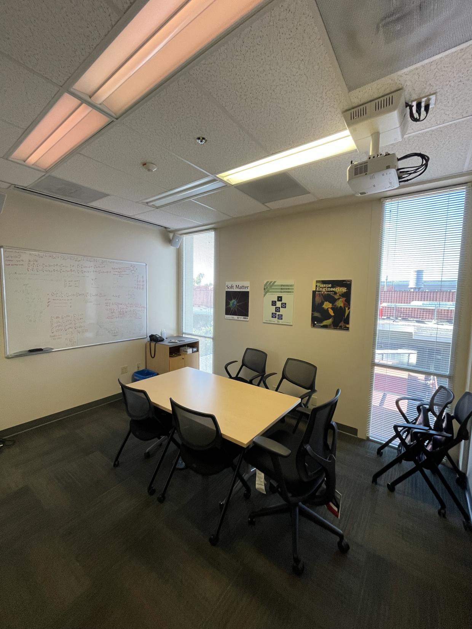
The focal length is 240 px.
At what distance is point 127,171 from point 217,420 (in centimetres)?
229

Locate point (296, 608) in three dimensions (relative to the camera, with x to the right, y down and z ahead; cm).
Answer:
(33, 162, 132)

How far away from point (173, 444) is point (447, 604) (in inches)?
95.7

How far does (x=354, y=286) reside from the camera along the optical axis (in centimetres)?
285

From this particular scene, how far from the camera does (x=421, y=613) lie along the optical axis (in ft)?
4.28

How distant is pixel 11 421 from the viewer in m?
2.86

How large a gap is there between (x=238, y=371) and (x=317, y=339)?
52.2 inches

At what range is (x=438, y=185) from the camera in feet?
7.73

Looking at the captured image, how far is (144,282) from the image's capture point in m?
4.12

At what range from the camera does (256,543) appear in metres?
1.66

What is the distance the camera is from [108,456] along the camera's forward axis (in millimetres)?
2520

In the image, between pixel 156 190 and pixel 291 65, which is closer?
pixel 291 65

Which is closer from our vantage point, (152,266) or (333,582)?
(333,582)

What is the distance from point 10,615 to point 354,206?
13.7 ft

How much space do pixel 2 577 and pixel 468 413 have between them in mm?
3286

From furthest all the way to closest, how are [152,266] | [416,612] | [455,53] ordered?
1. [152,266]
2. [416,612]
3. [455,53]

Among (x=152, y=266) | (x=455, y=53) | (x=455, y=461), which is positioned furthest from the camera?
(x=152, y=266)

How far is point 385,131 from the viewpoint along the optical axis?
4.83ft

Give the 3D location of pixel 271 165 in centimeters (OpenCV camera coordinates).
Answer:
(31, -129, 208)

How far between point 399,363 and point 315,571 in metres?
2.08

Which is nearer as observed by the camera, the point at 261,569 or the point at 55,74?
the point at 55,74

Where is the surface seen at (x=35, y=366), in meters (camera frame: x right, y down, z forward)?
(-2.52, 0.66, 3.01)

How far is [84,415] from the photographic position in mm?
3355
